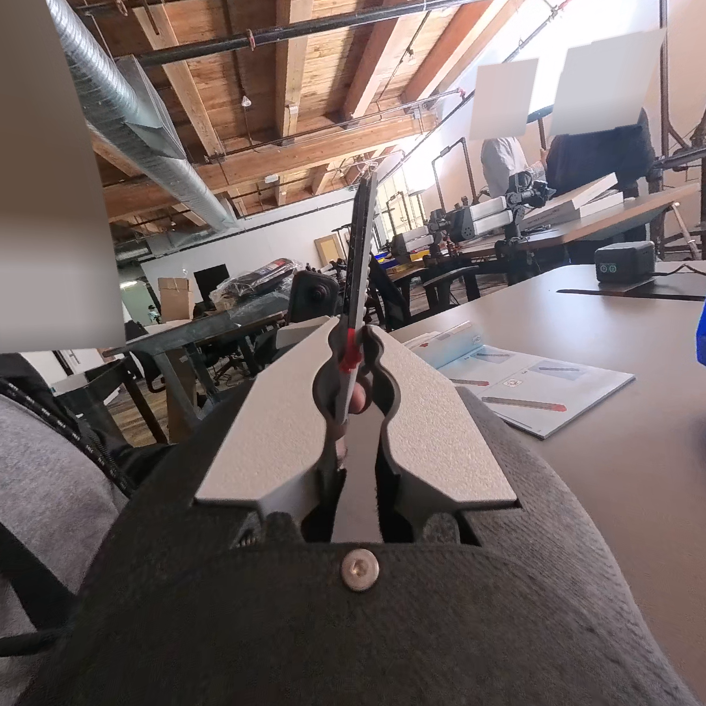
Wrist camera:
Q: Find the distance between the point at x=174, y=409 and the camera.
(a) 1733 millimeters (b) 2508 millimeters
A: (b) 2508 millimeters
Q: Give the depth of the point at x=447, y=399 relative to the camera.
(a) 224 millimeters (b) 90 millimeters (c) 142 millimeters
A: (b) 90 millimeters
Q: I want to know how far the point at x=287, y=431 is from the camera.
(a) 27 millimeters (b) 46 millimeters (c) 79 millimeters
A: (c) 79 millimeters
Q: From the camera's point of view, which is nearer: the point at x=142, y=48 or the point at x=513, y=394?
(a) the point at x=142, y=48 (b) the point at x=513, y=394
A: (b) the point at x=513, y=394
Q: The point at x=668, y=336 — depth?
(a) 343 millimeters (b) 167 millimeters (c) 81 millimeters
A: (a) 343 millimeters
